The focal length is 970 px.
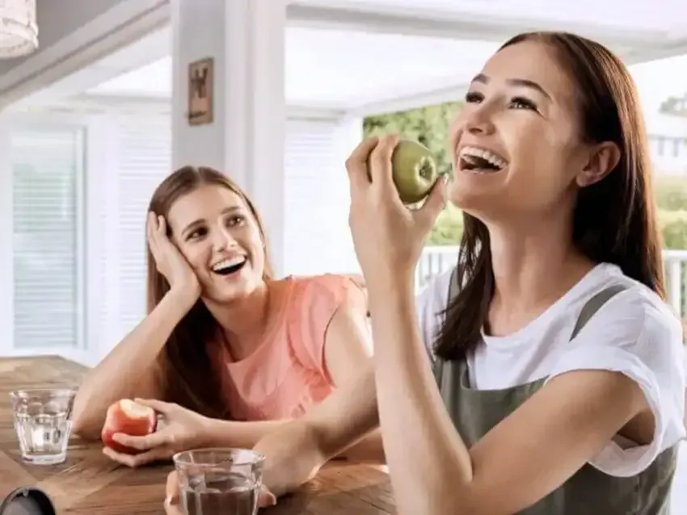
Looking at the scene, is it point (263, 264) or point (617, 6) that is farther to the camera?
point (617, 6)

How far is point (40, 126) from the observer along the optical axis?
5.77 meters

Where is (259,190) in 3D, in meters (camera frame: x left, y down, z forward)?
(0.22, -0.18, 2.55)

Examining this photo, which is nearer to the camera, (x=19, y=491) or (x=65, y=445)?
(x=19, y=491)

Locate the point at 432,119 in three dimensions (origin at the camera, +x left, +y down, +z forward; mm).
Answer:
(-664, -1024, 7211)

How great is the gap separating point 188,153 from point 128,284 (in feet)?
10.8

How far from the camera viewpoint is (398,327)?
965 millimetres

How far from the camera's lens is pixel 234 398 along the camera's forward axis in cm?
175

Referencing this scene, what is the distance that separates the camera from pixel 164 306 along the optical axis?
175 centimetres

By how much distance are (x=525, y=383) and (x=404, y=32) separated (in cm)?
228

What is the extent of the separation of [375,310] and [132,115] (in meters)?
5.25

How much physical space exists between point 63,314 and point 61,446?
457 centimetres

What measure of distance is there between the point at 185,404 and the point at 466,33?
6.70 ft

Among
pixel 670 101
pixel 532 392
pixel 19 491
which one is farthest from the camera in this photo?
pixel 670 101

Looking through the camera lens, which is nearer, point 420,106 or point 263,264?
point 263,264

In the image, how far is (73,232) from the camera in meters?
5.83

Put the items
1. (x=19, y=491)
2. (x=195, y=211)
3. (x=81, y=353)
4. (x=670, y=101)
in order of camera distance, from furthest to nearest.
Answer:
(x=81, y=353) > (x=670, y=101) > (x=195, y=211) > (x=19, y=491)

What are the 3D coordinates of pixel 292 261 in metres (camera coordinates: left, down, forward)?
(0.34, 0.02, 6.52)

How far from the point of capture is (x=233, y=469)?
1000mm

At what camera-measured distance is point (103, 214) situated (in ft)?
19.1

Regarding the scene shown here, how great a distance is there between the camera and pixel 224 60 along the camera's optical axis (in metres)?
2.53

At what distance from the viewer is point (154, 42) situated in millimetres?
3443

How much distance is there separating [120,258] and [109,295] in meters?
0.23
